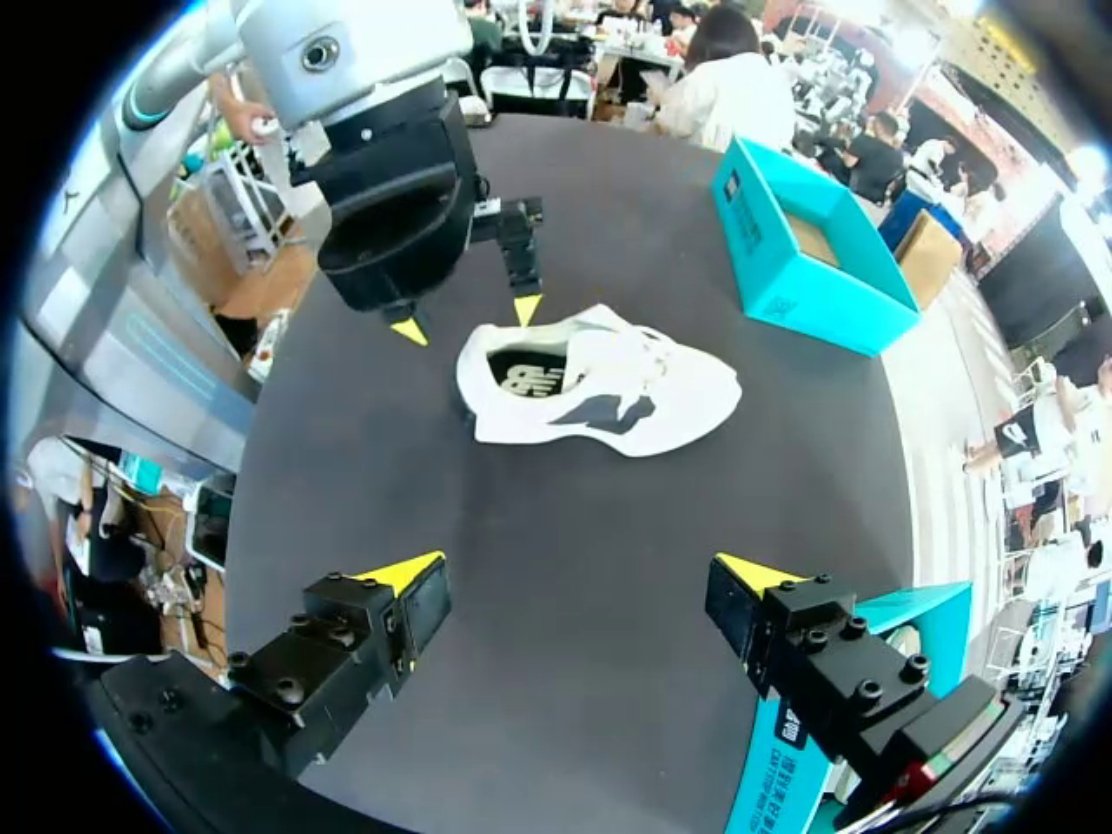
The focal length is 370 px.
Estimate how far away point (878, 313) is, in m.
0.397
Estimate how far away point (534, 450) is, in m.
0.368
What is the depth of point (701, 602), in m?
0.333
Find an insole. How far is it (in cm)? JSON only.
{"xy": [523, 372], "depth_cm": 34.9}
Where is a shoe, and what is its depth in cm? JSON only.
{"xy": [588, 374], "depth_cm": 29.2}
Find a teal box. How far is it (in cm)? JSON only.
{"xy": [859, 304], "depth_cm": 39.3}
